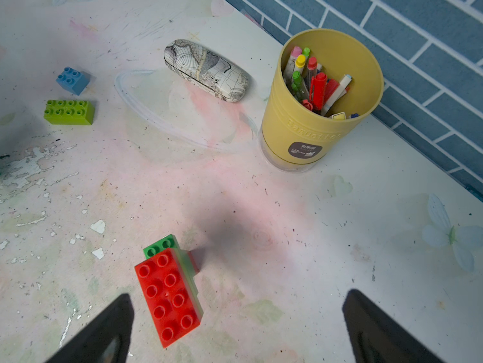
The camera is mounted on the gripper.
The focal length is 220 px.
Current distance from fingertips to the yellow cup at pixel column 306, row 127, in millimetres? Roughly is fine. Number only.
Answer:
195
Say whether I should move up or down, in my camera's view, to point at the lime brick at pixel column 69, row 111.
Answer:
up
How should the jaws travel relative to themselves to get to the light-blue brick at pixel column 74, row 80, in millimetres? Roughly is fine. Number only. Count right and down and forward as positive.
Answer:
[-284, -58, +342]
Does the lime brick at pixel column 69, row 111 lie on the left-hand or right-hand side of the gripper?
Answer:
left
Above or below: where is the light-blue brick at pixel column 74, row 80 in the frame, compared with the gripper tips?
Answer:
above
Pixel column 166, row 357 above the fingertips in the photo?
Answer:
no
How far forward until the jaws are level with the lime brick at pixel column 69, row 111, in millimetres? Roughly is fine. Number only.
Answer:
299
